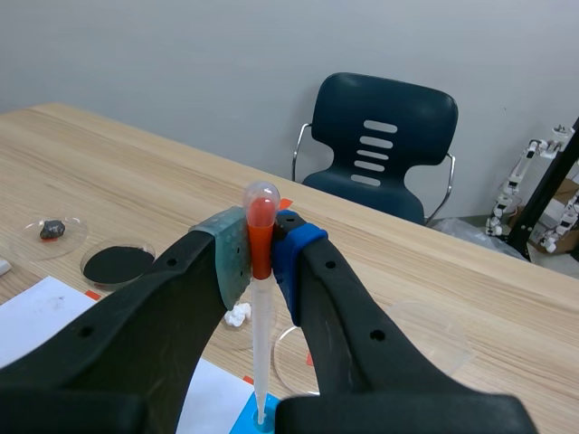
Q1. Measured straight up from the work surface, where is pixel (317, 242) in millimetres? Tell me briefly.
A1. Its height is 288 mm.

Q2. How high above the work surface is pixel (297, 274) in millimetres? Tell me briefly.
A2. Its height is 279 mm.

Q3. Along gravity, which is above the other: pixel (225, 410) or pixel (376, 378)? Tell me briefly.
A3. Pixel (376, 378) is higher.

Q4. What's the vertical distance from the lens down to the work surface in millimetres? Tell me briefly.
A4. The camera is at 349 mm.

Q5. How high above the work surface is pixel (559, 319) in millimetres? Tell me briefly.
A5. It's 0 mm up.

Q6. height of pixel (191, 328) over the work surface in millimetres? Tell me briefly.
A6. It's 273 mm up.

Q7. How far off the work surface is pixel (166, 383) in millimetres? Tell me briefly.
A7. It's 270 mm up.

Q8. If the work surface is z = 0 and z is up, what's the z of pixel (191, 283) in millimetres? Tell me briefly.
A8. Its height is 284 mm.

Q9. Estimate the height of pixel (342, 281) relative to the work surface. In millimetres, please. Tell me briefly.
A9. It's 292 mm up.

